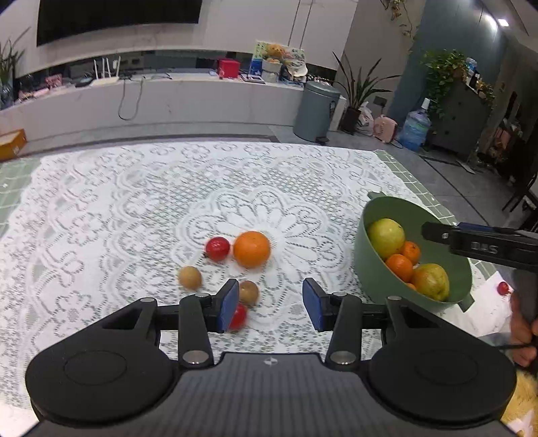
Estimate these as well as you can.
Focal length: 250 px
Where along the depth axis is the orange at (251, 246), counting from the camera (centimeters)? About 30.0 centimeters from the camera.
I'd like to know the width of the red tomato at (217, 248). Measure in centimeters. 2.9 centimeters, roughly.
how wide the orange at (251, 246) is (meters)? The orange at (251, 246): about 0.045 meters.
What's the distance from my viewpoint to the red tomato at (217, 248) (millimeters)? It's 303 millimeters away.
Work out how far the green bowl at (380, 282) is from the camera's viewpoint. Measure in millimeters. 269 millimeters from the camera.
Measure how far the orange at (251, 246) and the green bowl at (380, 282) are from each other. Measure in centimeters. The distance is about 16.0 centimeters.
